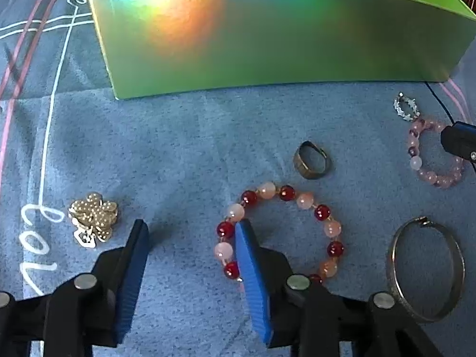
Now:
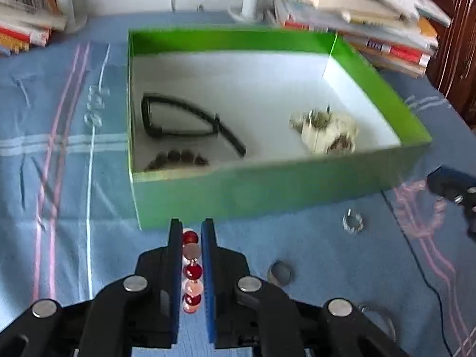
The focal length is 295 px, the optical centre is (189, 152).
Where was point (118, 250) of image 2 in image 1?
[84, 126]
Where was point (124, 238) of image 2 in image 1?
[94, 111]
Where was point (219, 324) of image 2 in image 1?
on the gripper
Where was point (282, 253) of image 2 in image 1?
[313, 136]
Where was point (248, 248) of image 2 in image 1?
[265, 124]
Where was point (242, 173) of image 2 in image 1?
out of view
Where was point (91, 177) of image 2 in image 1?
[65, 51]
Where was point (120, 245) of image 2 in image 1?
[88, 120]
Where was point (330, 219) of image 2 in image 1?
[371, 102]
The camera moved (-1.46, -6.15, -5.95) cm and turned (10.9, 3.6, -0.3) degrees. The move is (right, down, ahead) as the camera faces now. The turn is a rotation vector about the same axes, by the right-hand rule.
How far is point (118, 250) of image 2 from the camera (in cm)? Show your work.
In image 1: (84, 126)
Lens distortion: too large to triangulate
Depth by eye: about 21.7 cm
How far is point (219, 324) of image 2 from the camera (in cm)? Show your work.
In image 1: it moves with the camera, so can't triangulate
Depth by eye: about 6.6 cm
